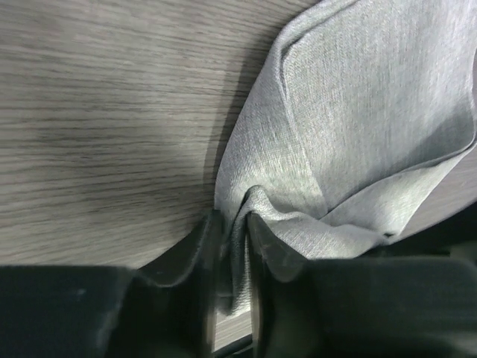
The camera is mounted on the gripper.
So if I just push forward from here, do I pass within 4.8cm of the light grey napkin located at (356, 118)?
nope
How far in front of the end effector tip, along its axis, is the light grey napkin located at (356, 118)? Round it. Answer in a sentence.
Looking down the gripper's axis, the fingertips are behind the light grey napkin located at (356, 118) by 6cm.
